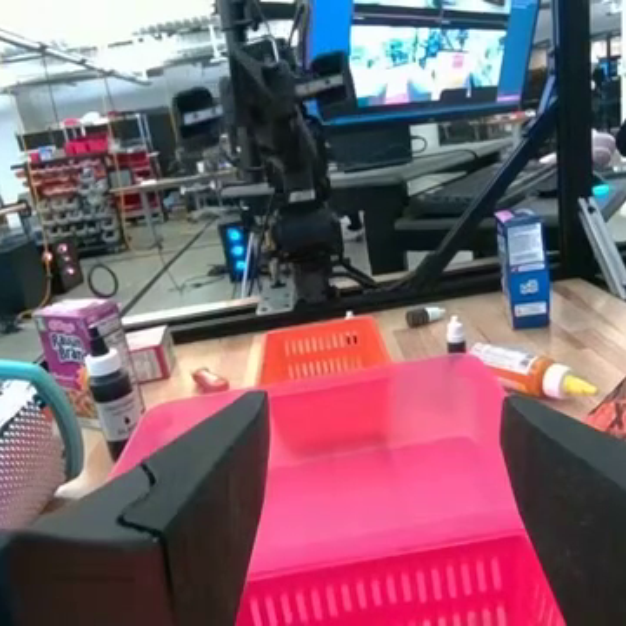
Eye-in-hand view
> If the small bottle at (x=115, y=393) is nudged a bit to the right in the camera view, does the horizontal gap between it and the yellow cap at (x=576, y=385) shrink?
yes
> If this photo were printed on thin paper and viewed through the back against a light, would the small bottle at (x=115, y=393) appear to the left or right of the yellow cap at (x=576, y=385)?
right
